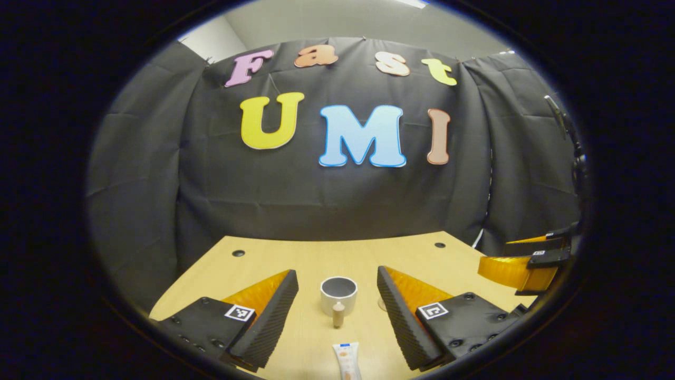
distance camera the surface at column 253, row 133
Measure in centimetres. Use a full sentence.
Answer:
Seen from the camera, the surface at column 253, row 133 lies at a depth of 65.8 centimetres.
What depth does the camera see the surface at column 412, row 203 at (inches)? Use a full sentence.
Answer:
The surface at column 412, row 203 lies at roughly 30.0 inches from the camera.
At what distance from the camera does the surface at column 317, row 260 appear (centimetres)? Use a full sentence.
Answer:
The surface at column 317, row 260 is at a depth of 57.6 centimetres.
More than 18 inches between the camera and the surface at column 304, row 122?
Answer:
yes
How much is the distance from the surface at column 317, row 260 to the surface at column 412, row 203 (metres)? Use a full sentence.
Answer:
The distance from the surface at column 317, row 260 to the surface at column 412, row 203 is 0.524 metres.
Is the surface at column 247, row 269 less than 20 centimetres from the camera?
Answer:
no
